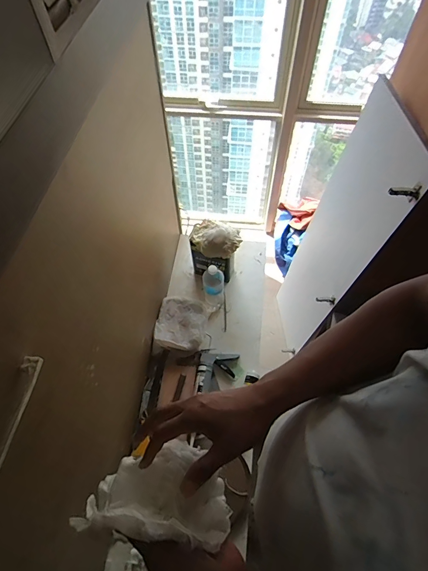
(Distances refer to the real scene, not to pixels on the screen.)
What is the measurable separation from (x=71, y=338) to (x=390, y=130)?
3.842ft

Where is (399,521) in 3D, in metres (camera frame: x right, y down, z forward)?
(0.134, 0.171, 0.250)

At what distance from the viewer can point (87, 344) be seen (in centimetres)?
105.3

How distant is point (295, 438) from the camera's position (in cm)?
38.2

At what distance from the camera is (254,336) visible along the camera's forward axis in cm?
134.3

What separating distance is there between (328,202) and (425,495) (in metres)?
1.379

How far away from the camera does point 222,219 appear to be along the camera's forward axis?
99.76 inches

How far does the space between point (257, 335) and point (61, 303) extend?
0.723m

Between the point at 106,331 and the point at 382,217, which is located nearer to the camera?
the point at 106,331

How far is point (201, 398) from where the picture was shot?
415 mm

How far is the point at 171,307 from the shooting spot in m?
1.322

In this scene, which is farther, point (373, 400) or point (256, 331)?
point (256, 331)

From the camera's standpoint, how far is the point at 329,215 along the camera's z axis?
1.495 m

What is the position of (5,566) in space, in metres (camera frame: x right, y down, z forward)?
(-0.506, 0.683, 0.836)

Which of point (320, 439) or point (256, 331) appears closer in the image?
point (320, 439)

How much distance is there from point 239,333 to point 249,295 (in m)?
0.193

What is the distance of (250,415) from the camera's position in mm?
393

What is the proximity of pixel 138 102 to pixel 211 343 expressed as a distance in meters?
0.852

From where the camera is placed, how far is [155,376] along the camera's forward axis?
1236 millimetres

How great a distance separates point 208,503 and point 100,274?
2.838 ft

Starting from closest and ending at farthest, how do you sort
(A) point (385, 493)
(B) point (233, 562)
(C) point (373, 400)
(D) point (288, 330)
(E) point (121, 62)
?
(A) point (385, 493), (C) point (373, 400), (B) point (233, 562), (E) point (121, 62), (D) point (288, 330)

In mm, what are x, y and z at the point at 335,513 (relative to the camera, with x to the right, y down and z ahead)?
(109, 204, 308)

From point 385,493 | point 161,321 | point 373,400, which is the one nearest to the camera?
point 385,493
